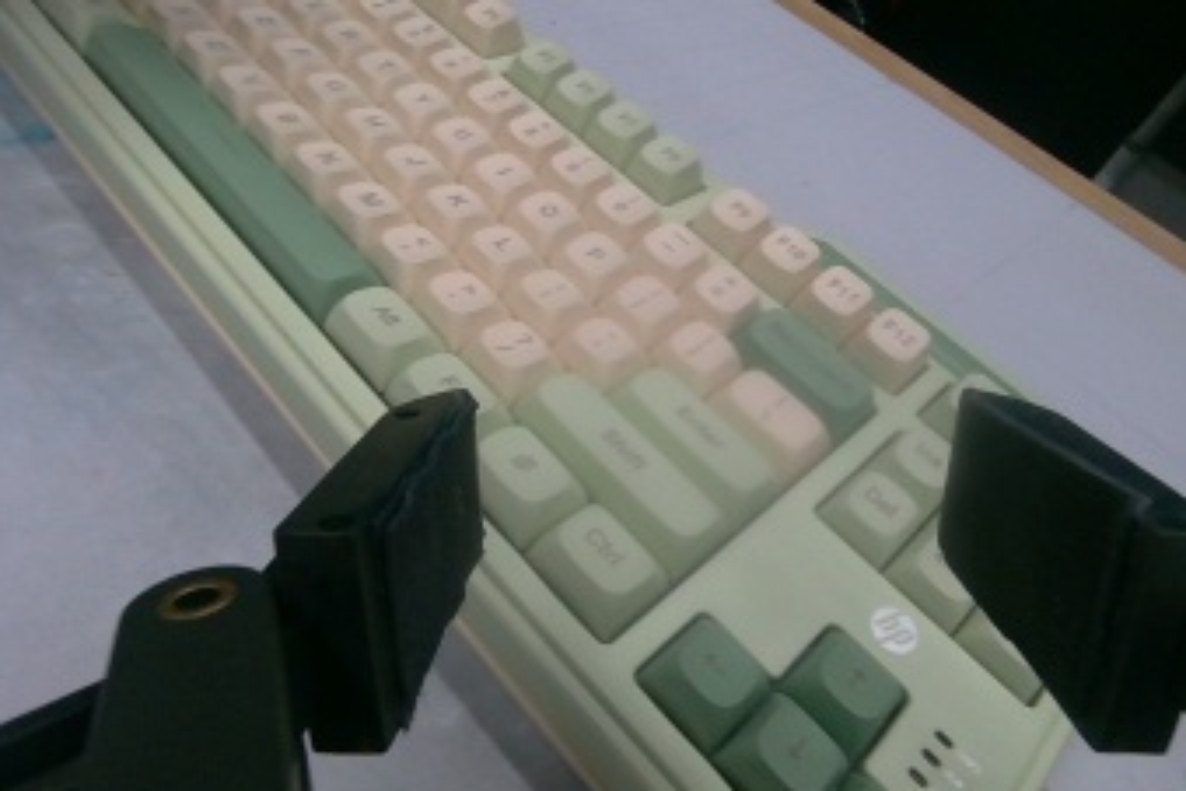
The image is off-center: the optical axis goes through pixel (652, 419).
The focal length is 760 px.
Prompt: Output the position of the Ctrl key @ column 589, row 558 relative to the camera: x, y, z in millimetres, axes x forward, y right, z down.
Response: (141, -12, 26)

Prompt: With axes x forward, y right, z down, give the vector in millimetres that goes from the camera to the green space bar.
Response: (171, -79, -39)

